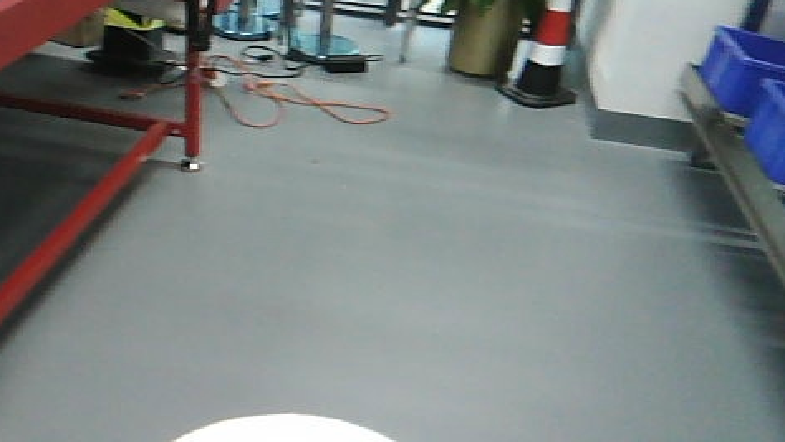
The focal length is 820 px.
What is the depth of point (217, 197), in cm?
250.5
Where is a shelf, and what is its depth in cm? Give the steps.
Position in the image: (744, 171)
Endpoints: (738, 204), (773, 184)
Apparent span = √((773 - 738)² + (204 - 184)²) = 40 px
Actual span ≈ 10.2 cm
Distance from the camera = focal length · actual span / apparent span = 820 · 10.2 / 40 = 209.1 cm
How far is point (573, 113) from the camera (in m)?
3.189
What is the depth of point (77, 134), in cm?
280.2
